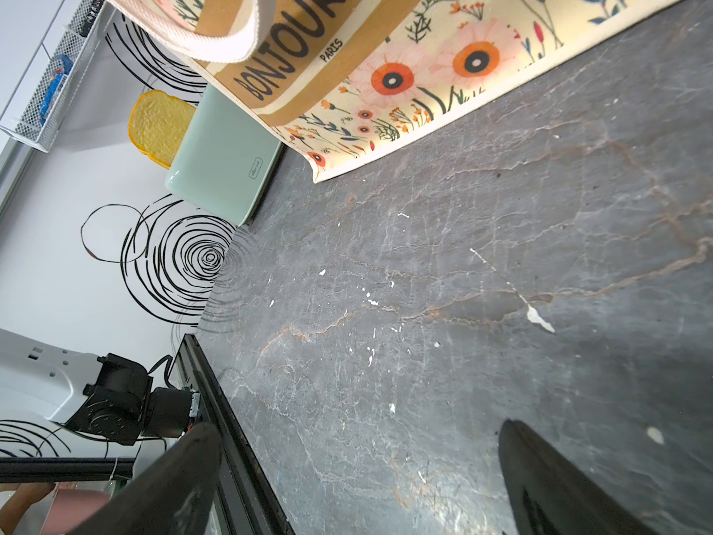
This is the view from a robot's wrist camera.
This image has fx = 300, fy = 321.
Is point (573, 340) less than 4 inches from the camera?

No

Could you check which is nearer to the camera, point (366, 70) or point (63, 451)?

Point (366, 70)

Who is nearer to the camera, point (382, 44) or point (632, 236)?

Point (632, 236)

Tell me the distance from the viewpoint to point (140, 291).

About 27.2 inches

